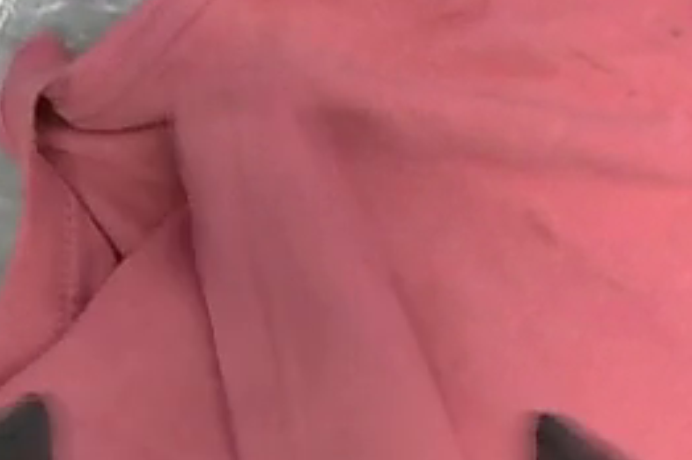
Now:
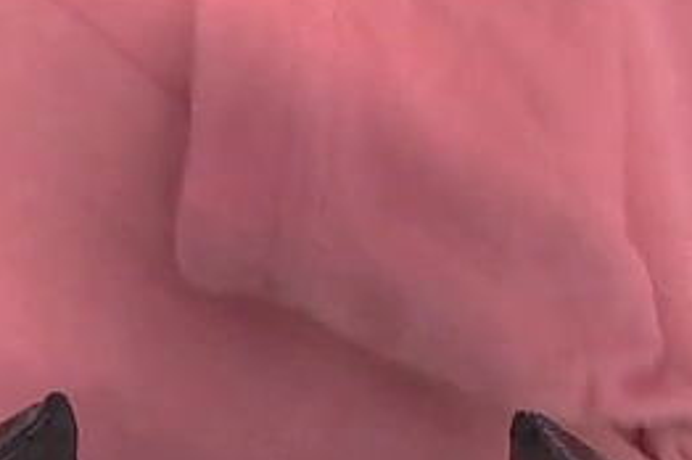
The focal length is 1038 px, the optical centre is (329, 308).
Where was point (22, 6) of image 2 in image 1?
out of view
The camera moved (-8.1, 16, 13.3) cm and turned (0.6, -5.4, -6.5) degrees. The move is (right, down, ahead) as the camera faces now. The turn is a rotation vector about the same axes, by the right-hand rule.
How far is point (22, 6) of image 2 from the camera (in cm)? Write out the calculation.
Same point in image 1: out of view, so can't triangulate
Depth ≈ 16.6 cm
